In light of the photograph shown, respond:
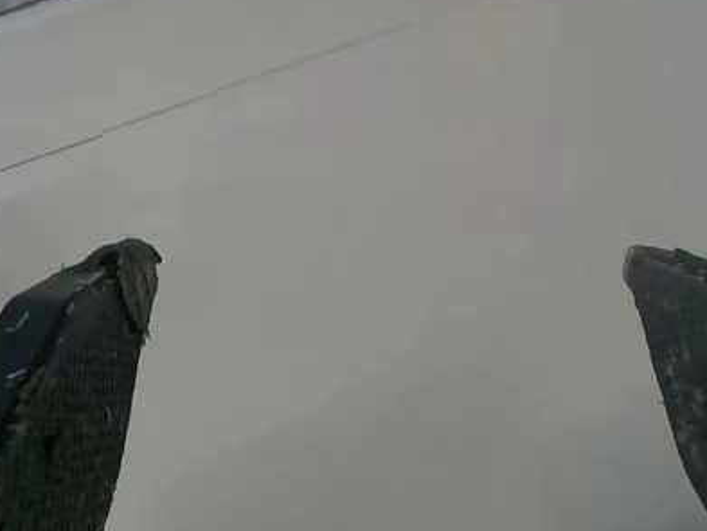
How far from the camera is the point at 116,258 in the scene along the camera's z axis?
91mm

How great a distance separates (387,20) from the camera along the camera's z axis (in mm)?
310

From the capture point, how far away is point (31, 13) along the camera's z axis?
1.364 ft

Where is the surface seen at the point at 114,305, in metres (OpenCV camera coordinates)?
(-0.029, 0.005, 0.088)

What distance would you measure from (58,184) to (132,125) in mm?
40

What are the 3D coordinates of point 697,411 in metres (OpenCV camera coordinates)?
(0.040, 0.017, 0.087)

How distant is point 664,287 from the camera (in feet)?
0.30

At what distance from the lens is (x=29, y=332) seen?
0.232 ft

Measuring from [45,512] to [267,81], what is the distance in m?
0.24

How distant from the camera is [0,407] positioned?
0.06 metres

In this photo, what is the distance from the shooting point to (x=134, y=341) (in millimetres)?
96

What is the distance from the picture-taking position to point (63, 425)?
7.1 cm

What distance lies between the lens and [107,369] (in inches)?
3.34

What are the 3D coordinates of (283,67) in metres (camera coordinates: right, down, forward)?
(-0.029, -0.083, 0.296)
